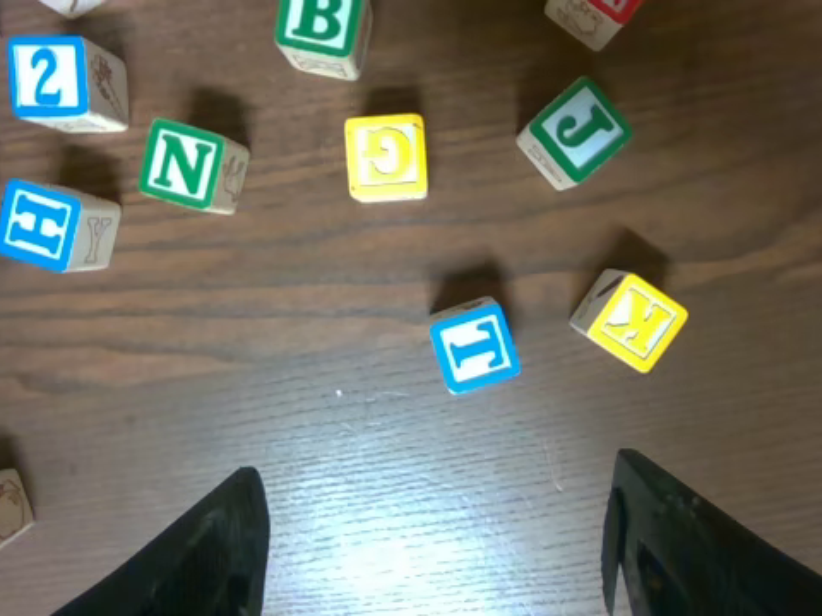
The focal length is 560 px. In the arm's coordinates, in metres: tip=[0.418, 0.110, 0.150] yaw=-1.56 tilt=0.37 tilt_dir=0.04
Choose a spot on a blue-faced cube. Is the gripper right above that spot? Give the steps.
Blue-faced cube: at (470, 332)
Spot straight below the gripper: (429, 362)
Gap right in the picture ≈ 0.016 m
Gap up in the picture ≈ 0.017 m
Picture right, in the arm's axes = (cos(yaw), sin(yaw)) = (cos(-1.56), sin(-1.56)) = (0.011, -1.000)
Picture up, in the arm's axes = (-sin(yaw), cos(yaw)) = (1.000, 0.011)
Move = gap right * picture right + gap up * picture up = 0.016 * (0.011, -1.000) + 0.017 * (1.000, 0.011) = (0.017, -0.016) m
Goal = tip + move = (0.418, 0.110) + (0.017, -0.016) = (0.435, 0.094) m
Distance to move = sqrt(0.017^2 + (-0.016)^2) = 0.023 m
Lined up (within 0.02 m)? 0.023 >= 0.02, so no
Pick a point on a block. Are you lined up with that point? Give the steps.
Block: at (576, 134)
Spot straight below the gripper: (429, 362)
Gap right in the picture ≈ 0.056 m
Gap up in the picture ≈ 0.093 m
Picture right, in the arm's axes = (cos(yaw), sin(yaw)) = (cos(-1.56), sin(-1.56)) = (0.011, -1.000)
Picture up, in the arm's axes = (-sin(yaw), cos(yaw)) = (1.000, 0.011)
Move = gap right * picture right + gap up * picture up = 0.056 * (0.011, -1.000) + 0.093 * (1.000, 0.011) = (0.094, -0.055) m
Goal = tip + move = (0.418, 0.110) + (0.094, -0.055) = (0.512, 0.055) m
Distance to move = sqrt(0.094^2 + (-0.055)^2) = 0.109 m
Lined up (within 0.02 m)? 0.109 >= 0.02, so no
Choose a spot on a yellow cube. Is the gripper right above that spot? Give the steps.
Yellow cube: at (386, 137)
Spot straight below the gripper: (429, 362)
Gap right in the picture ≈ -0.016 m
Gap up in the picture ≈ 0.091 m
Picture right, in the arm's axes = (cos(yaw), sin(yaw)) = (cos(-1.56), sin(-1.56)) = (0.011, -1.000)
Picture up, in the arm's axes = (-sin(yaw), cos(yaw)) = (1.000, 0.011)
Move = gap right * picture right + gap up * picture up = -0.016 * (0.011, -1.000) + 0.091 * (1.000, 0.011) = (0.091, 0.017) m
Goal = tip + move = (0.418, 0.110) + (0.091, 0.017) = (0.509, 0.127) m
Distance to move = sqrt(0.091^2 + 0.017^2) = 0.093 m
Lined up (within 0.02 m)? 0.093 >= 0.02, so no
